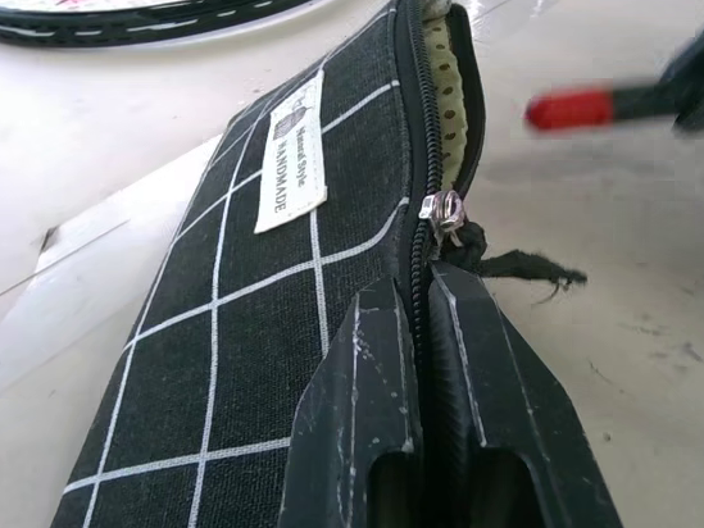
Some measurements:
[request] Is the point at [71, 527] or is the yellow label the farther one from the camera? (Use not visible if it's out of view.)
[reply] not visible
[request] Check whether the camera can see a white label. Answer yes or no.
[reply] Yes
